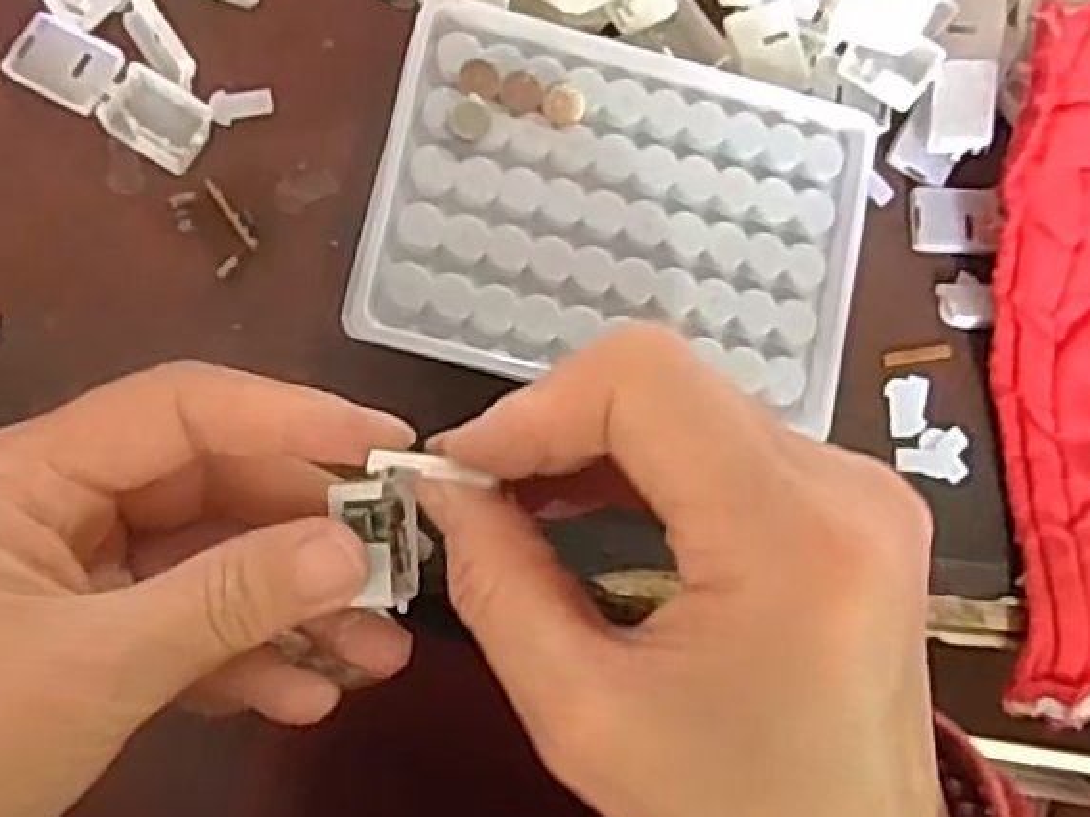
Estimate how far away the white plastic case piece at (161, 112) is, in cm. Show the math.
Opposite edges: (111, 89), (203, 149)
Actual span ≈ 2.9 cm
Span in pixels = √((203 − 111)² + (149 − 89)²) = 110 px
Focal length ≈ 1140 px
Depth = focal length × actual span / span in pixels = 1140 × 2.9 / 110 = 30.1 cm
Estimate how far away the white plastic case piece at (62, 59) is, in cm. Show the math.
Opposite edges: (14, 40), (112, 89)
Actual span ≈ 2.9 cm
Span in pixels = √((112 − 14)² + (89 − 40)²) = 110 px
Depth = focal length × actual span / span in pixels = 1140 × 2.9 / 110 = 30.1 cm
